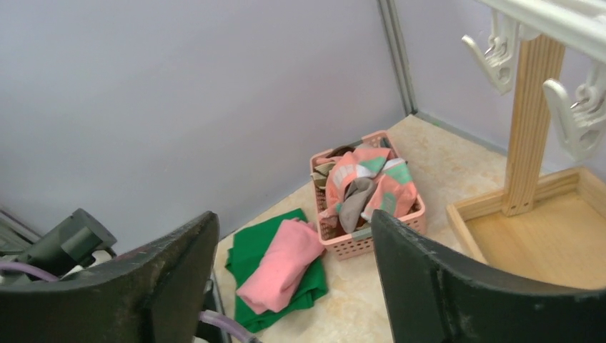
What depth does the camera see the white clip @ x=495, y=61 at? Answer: 0.20 meters
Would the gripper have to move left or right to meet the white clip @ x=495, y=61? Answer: right
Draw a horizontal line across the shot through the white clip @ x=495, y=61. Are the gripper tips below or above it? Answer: below
